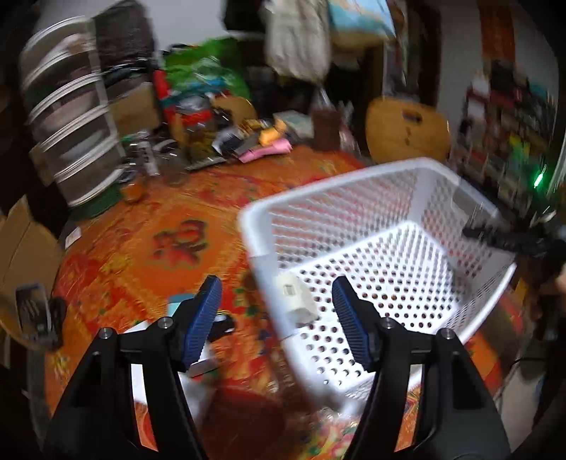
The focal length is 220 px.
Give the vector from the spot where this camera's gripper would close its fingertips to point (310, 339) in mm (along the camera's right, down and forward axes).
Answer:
(38, 98, 90)

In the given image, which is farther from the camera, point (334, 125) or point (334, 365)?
point (334, 125)

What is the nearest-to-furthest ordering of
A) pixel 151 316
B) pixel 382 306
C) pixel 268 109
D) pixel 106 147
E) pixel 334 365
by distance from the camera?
1. pixel 334 365
2. pixel 382 306
3. pixel 151 316
4. pixel 106 147
5. pixel 268 109

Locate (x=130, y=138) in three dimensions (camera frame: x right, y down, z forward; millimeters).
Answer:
(-422, -242, 493)

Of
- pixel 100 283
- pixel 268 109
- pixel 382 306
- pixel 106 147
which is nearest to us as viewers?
pixel 382 306

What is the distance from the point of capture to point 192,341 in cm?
7.2

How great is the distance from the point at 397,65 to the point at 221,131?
2127mm

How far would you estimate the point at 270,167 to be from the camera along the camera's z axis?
0.53 metres

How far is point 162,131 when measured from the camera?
85.4 cm

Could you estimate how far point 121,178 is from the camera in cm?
44.5

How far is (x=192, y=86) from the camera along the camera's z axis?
0.82 m

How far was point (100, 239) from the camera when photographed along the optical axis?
0.40m

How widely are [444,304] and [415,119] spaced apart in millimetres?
877

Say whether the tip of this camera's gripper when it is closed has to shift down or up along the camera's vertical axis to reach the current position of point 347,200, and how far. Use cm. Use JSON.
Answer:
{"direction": "up", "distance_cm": 6.2}

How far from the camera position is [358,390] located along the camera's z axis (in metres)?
0.16

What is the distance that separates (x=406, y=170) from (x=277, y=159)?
0.36 m

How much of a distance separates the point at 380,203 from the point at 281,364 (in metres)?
0.25

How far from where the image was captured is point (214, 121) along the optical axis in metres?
0.54

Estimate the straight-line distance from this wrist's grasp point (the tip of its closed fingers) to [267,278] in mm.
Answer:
27

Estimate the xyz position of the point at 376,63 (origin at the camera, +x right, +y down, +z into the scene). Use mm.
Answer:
(932, -1474, 1460)

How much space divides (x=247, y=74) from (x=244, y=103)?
0.720ft

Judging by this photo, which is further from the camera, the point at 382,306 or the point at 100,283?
the point at 100,283

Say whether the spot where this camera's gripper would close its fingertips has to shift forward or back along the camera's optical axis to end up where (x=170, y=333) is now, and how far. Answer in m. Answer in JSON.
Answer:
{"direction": "back", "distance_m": 0.063}

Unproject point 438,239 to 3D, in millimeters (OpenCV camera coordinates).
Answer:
(266, 29, 285)

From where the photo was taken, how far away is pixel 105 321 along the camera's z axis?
9.72 inches

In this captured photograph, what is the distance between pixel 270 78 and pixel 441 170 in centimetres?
103.9

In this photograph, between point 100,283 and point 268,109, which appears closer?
point 100,283
